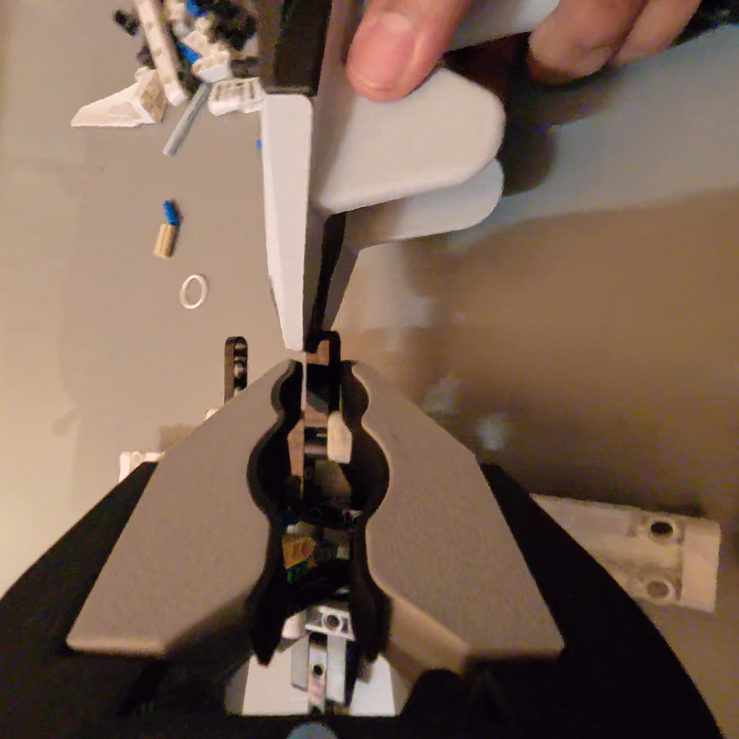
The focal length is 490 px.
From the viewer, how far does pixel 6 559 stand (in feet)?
0.962

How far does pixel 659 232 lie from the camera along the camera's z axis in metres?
0.163

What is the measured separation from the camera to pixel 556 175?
179mm

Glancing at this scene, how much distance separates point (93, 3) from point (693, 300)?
1.233ft

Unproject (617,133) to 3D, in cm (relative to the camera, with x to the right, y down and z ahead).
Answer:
(7.6, -7.2, 17.3)

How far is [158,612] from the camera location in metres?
0.062

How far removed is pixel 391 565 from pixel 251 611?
0.073 feet

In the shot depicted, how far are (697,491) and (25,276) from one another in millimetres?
384

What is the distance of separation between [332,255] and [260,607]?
4.58 inches

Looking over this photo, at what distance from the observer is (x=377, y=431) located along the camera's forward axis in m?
0.105

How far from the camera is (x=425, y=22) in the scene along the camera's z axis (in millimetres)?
120

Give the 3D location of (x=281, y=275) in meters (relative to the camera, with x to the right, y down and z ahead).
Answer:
(-0.026, -0.025, 0.139)

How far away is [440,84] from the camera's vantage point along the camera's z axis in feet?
0.428

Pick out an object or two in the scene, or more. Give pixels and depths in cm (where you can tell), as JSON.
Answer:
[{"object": "thin white ring", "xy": [193, 291]}, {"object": "tan-and-blue pin", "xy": [167, 230], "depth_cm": 25.2}, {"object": "smooth grey bench", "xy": [66, 319], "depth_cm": 29.4}]

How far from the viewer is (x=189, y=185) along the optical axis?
0.848ft
